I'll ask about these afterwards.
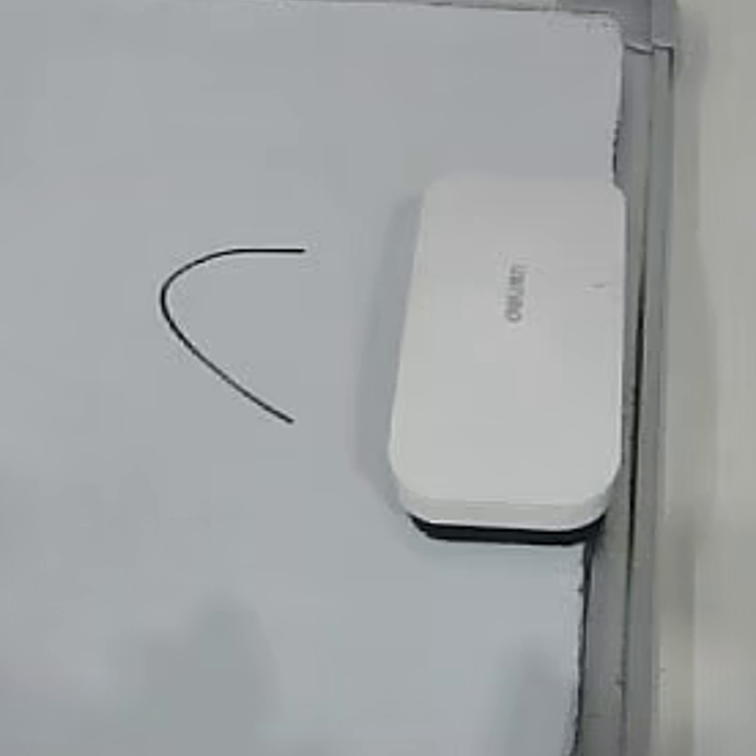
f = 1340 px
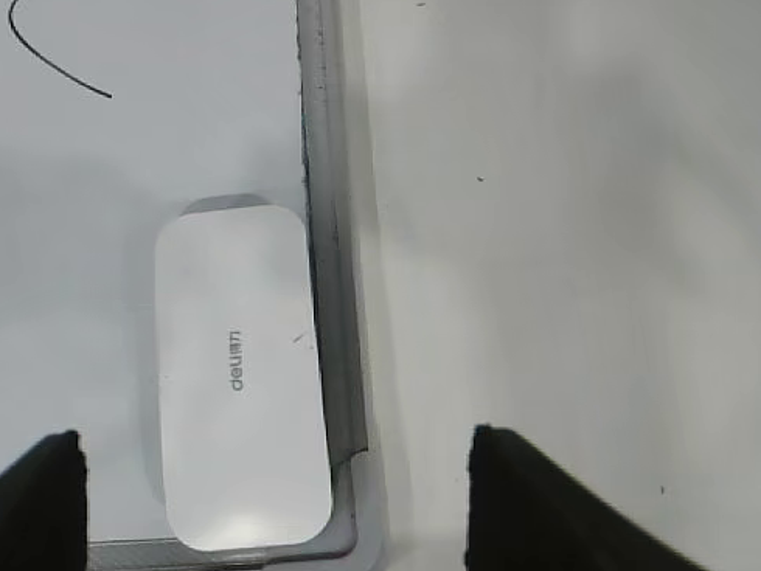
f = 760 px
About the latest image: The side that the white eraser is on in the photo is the left.
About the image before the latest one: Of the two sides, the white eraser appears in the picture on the right.
